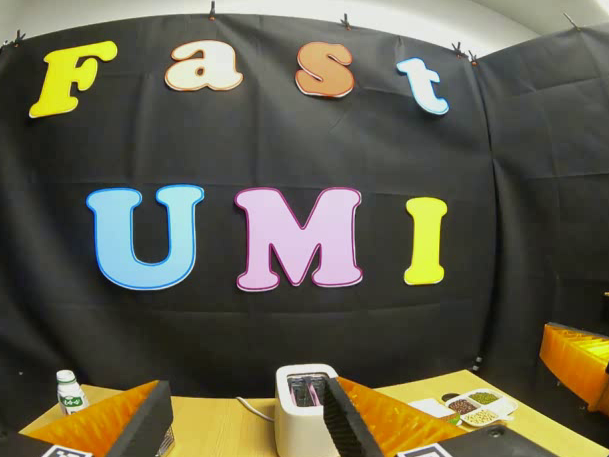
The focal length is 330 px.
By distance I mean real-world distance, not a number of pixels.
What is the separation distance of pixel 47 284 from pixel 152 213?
0.41 meters

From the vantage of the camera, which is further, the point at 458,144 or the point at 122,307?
the point at 458,144

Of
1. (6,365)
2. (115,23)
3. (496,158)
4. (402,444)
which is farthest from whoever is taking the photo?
(496,158)

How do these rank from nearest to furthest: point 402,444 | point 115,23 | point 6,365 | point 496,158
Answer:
point 402,444 → point 6,365 → point 115,23 → point 496,158

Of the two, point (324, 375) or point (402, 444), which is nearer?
point (402, 444)

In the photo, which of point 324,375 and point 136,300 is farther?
point 136,300

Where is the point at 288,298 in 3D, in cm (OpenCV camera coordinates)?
(-4.2, 22.2, 88.8)

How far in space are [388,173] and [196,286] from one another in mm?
679

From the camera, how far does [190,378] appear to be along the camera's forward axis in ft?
2.68

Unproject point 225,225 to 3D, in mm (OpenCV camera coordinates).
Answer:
(-213, -10, 860)

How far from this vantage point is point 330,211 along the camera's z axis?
0.92 meters

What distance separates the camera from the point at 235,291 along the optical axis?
2.813 feet

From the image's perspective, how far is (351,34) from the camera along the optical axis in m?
0.97

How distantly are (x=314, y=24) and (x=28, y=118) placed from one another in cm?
104.9

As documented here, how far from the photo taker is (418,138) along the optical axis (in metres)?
1.00

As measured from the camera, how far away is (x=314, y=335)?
35.51 inches

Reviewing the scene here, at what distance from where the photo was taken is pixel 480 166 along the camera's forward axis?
1057 millimetres

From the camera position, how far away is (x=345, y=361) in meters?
0.92

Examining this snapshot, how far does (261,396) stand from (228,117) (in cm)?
95.2

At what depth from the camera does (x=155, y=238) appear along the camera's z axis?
2.688 feet

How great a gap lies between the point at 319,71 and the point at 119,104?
25.15 inches

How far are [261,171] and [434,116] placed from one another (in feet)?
2.16

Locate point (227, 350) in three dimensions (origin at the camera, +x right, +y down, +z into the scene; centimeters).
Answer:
(-21.0, 39.5, 84.5)
